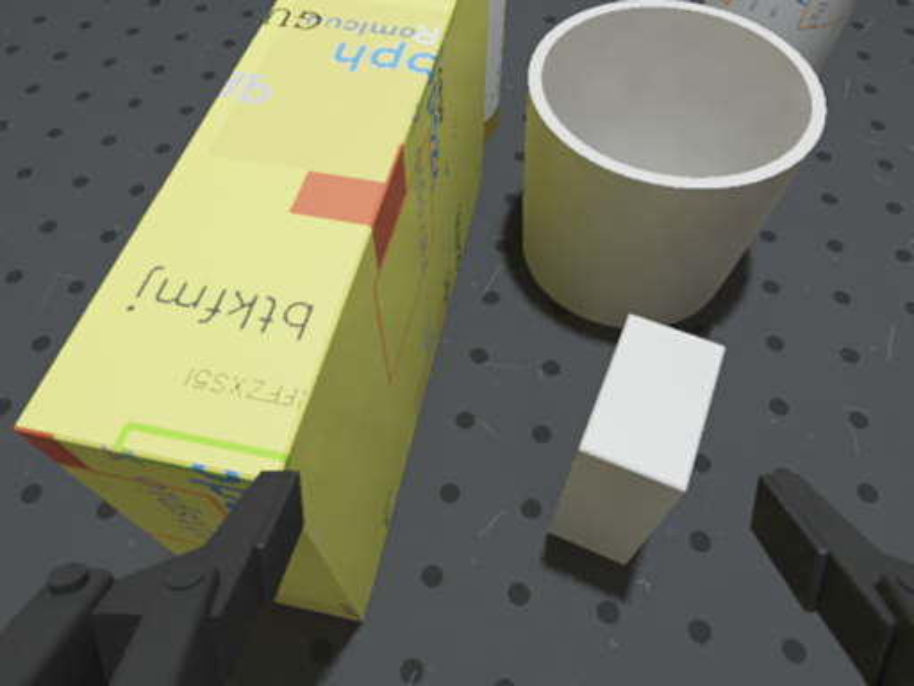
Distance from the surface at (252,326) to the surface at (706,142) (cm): 27.8
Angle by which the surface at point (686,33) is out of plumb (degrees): 2
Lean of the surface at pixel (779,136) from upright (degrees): 3
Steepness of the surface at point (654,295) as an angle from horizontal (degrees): 86
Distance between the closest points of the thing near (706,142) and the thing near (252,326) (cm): 2.4
